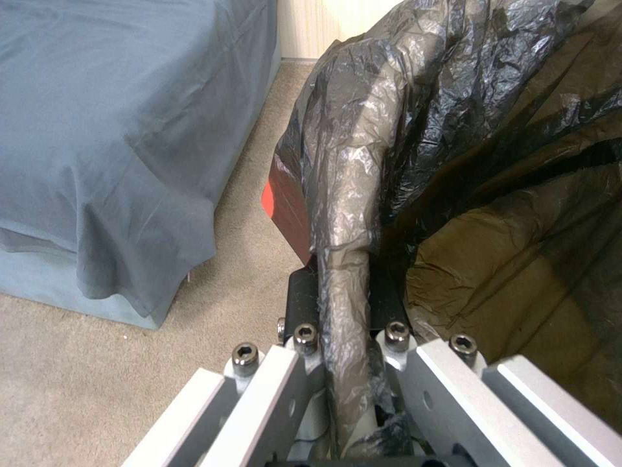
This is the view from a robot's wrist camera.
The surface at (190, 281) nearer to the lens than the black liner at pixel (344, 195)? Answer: no
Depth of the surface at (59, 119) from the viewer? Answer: Depth: 0.362 metres.
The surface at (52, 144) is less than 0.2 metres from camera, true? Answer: no
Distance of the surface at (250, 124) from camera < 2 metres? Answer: yes
